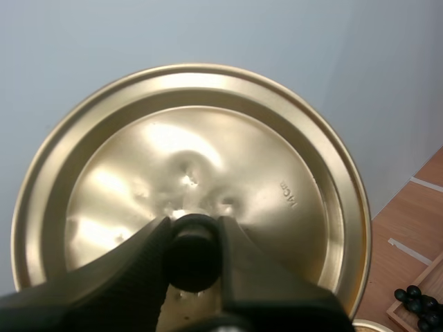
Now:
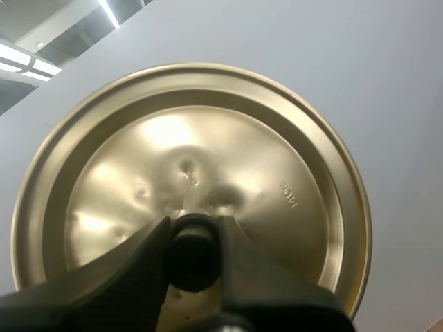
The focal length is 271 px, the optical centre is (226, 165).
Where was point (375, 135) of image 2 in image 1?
[290, 66]
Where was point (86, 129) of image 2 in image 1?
moved
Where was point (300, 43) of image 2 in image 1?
out of view
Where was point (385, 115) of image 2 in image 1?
[301, 43]
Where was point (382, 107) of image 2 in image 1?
[297, 33]
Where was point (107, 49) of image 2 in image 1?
out of view
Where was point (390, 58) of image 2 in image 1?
out of view
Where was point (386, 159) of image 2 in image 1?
[301, 95]
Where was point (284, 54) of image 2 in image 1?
out of view
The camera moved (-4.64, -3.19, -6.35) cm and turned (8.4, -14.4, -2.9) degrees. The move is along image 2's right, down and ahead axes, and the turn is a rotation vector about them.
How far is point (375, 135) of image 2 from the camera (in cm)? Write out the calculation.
In image 1: (290, 66)
Lens distortion: small
Corrected for the turn = (290, 66) rotated by (-8.4, 14.4, 2.9) degrees = (368, 107)
Disparity in y = 107 - 135 = -28 px
Pixels from centre = 107 - 165 = -58 px
Depth = (focal length * move down - pixels from centre * move ahead) / disparity = (271 * (-3.19) - (-58) * (-6.35)) / (-28) = (-864.49 - 368.3) / (-28) = -1232.79 / (-28) = 44.0 cm
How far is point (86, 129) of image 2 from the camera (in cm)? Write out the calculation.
In image 1: it moved, so can't triangulate
Depth ~ 14.4 cm
